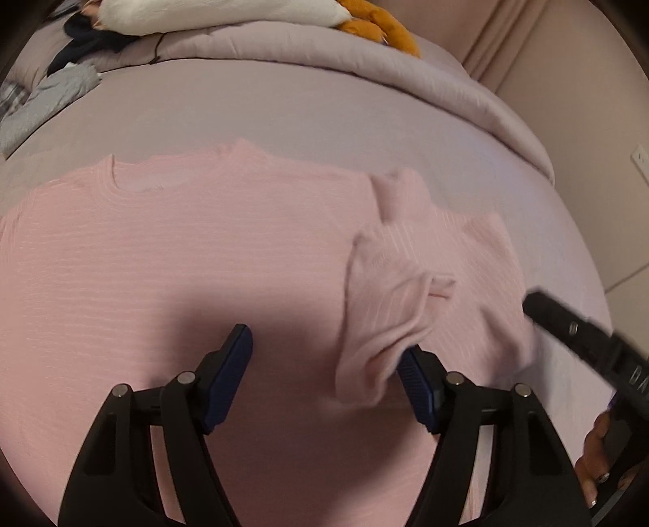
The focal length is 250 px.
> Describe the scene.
A pink ribbed long-sleeved top is spread on a bed with pale bedding, and one sleeve is folded over. Black gripper jaws with dark blue pads reach in from the bottom, and a hand holds a black device at the right. Other fabric items lie at the far end of the bed.
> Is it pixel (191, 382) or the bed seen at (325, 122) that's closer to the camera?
pixel (191, 382)
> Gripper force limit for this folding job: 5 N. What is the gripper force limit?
5 N
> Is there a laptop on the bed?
No, there is no laptop in view.
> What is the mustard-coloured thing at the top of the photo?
It is a soft, bunched-up item that looks like fabric or a plush.
